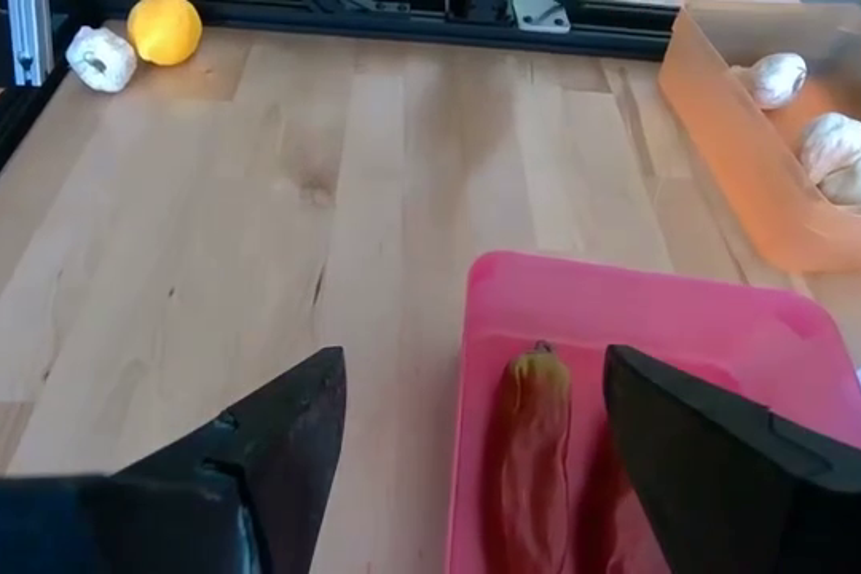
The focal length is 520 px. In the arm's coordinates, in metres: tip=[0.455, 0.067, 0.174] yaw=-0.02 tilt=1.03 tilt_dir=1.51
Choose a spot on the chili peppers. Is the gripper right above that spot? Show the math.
Chili peppers: pixel (531, 455)
Going straight down, the gripper lands at: (419, 549)
Error right in the picture ≈ 0.050 m
Error up in the picture ≈ 0.035 m
Picture right, in the arm's axes = (cos(yaw), sin(yaw)) = (cos(-0.02), sin(-0.02)) = (1.000, -0.020)
Picture up, in the arm's axes = (-sin(yaw), cos(yaw)) = (0.020, 1.000)
Move = error right · picture right + error up · picture up = 0.050 · (1.000, -0.020) + 0.035 · (0.020, 1.000) = (0.051, 0.034) m
Target = tip + move = (0.455, 0.067) + (0.051, 0.034) = (0.506, 0.101) m
Length of the move = √(0.051² + 0.034²) = 0.061 m
Lined up (within 0.02 m)? 0.061 ≥ 0.02, so no
